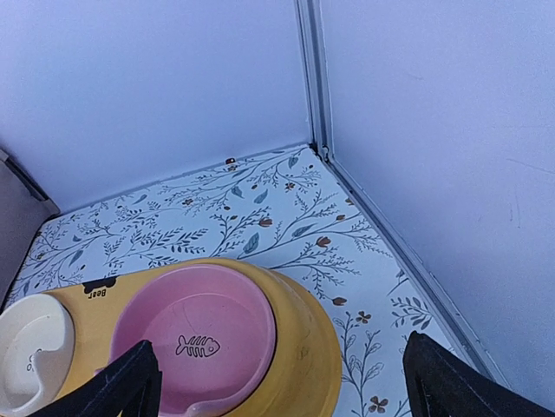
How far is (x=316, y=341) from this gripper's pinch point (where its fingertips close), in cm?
11.3

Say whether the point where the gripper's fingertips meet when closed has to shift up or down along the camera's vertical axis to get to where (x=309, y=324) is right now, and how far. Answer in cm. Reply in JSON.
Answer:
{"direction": "down", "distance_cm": 3.3}

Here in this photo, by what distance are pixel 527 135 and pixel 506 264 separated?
0.099 meters

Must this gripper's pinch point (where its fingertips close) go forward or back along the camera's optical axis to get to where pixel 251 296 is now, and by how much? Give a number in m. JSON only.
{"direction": "forward", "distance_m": 0.120}

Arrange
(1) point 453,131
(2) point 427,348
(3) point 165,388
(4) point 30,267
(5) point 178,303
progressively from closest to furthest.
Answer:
1. (2) point 427,348
2. (3) point 165,388
3. (1) point 453,131
4. (5) point 178,303
5. (4) point 30,267

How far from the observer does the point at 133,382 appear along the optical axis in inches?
2.98

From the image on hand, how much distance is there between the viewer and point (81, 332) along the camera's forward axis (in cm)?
19.2

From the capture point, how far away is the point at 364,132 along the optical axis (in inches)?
14.67

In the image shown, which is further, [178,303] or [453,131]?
[178,303]

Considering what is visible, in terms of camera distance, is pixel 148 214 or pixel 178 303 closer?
pixel 178 303

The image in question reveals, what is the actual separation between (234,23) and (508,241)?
42.9 cm

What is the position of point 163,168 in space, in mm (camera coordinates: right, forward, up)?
(-197, 477, 64)

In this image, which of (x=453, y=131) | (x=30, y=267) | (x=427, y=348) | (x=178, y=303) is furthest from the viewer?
(x=30, y=267)

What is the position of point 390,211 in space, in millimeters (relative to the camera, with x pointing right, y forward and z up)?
(137, 345, -6)

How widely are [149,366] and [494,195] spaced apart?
0.235m

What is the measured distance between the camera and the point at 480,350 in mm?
187

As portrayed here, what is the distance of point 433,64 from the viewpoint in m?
0.205

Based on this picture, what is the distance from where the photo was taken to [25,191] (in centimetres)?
38.7

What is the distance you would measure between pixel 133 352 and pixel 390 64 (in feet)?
1.020

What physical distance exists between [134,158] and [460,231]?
0.471m

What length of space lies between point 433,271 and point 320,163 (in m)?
0.221

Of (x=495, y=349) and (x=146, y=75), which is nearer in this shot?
(x=495, y=349)

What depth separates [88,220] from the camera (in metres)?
0.402

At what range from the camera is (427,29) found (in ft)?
0.631

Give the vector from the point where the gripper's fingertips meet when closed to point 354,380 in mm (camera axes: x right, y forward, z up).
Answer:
(53, 92, -74)

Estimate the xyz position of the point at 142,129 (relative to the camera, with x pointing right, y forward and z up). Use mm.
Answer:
(-218, 428, 122)

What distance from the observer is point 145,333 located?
0.215m
